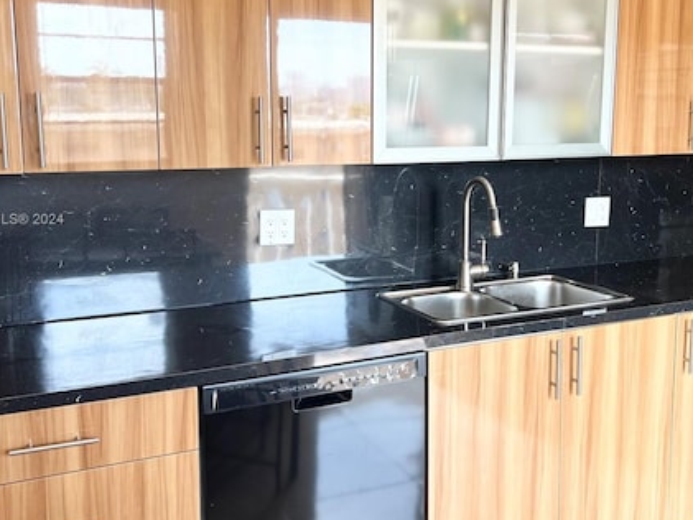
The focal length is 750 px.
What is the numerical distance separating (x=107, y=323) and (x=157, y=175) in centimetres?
44

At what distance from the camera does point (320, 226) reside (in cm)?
242

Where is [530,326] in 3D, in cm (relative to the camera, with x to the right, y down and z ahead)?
(52, 19, 210)

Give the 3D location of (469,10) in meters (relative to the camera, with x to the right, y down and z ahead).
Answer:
(0.38, -0.76, 2.24)

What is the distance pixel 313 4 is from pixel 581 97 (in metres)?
0.99

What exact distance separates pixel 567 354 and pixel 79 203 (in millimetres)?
1459

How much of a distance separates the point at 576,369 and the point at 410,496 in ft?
2.02

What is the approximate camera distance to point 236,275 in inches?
92.5

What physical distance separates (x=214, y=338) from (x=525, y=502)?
3.37 feet

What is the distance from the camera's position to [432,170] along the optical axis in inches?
100

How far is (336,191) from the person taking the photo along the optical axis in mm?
2425

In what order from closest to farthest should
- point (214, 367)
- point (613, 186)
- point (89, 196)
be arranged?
point (214, 367) → point (89, 196) → point (613, 186)

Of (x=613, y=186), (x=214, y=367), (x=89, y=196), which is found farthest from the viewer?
(x=613, y=186)

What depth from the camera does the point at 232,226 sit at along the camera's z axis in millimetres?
2324

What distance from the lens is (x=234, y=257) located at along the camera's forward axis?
234 centimetres

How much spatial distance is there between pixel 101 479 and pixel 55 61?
97 cm

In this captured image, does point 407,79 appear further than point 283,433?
Yes

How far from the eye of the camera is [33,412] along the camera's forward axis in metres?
1.61

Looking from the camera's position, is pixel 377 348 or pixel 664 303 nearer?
pixel 377 348

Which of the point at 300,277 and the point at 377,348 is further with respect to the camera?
the point at 300,277

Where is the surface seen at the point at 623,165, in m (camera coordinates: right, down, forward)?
(1.08, -0.37, 2.86)

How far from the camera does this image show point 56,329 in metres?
2.08

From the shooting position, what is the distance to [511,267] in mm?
2659
